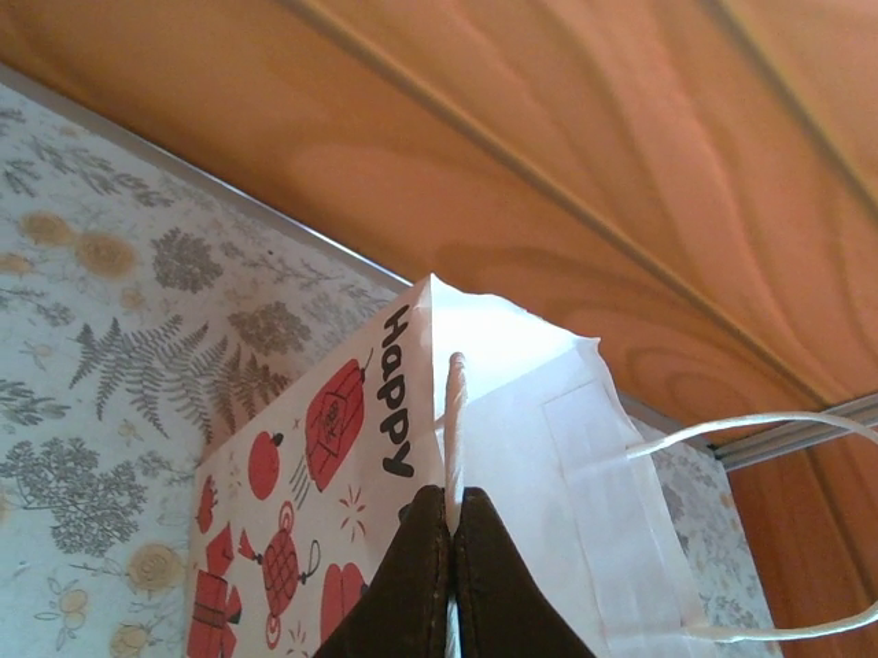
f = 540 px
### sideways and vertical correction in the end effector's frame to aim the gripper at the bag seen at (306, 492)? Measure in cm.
left 6.1, down 9.6

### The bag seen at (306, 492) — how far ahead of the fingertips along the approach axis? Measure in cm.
10.6

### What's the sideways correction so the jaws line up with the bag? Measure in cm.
left 6.1

